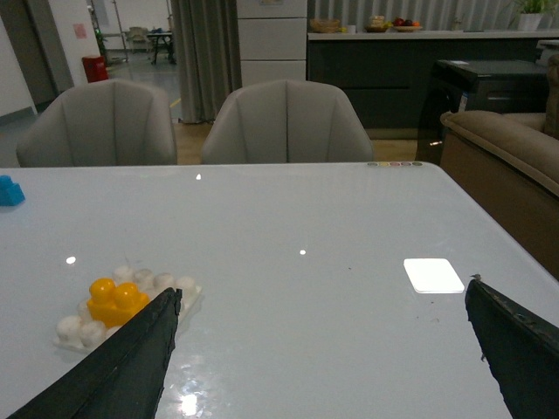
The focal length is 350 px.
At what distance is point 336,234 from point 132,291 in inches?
13.55

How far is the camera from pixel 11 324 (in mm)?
433

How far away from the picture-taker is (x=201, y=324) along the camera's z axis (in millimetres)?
430

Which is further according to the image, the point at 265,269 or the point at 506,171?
the point at 506,171

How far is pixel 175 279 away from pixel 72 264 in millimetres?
202

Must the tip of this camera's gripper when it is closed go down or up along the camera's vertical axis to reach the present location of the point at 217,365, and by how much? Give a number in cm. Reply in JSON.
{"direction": "down", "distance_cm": 14.3}

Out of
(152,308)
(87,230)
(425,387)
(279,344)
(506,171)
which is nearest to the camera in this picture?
(152,308)

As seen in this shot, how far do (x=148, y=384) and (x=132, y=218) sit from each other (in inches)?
25.07

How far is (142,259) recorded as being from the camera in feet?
1.80

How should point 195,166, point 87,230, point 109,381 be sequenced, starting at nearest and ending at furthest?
1. point 109,381
2. point 87,230
3. point 195,166

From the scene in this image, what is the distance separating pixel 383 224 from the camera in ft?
2.09

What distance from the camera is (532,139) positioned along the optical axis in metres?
1.20

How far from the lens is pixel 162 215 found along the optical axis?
676 mm

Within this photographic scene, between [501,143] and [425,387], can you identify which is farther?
[501,143]

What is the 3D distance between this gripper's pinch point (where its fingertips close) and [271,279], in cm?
41.1

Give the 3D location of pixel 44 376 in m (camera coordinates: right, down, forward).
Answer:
(-0.251, 0.174, 0.368)

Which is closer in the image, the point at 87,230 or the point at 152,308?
the point at 152,308

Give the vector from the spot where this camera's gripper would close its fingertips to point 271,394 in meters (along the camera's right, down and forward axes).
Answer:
(-0.017, 0.160, 0.250)

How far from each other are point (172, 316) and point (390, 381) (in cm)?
33.7

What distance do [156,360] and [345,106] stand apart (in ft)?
3.27

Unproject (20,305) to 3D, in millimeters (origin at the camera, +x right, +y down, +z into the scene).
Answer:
(-347, 123, 460)

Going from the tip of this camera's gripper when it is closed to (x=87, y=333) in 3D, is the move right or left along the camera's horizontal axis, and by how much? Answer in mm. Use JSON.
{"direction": "left", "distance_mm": 222}

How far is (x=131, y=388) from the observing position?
0.07m

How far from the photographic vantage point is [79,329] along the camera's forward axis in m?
0.39

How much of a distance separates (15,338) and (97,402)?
0.47 m

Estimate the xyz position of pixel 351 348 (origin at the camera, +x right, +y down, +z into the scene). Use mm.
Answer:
(82, 155, 399)

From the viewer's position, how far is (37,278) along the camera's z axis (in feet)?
1.67
